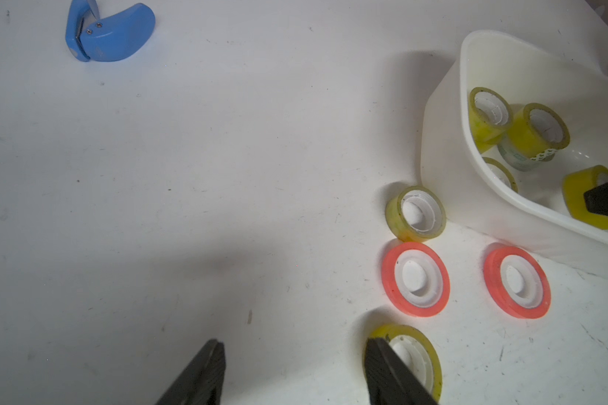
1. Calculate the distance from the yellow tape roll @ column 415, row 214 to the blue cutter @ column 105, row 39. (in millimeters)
~280 millimeters
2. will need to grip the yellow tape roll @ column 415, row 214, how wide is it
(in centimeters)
~4.6 centimeters
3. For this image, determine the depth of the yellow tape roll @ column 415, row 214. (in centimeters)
~21.0 centimeters
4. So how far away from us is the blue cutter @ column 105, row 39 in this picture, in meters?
~0.192 meters
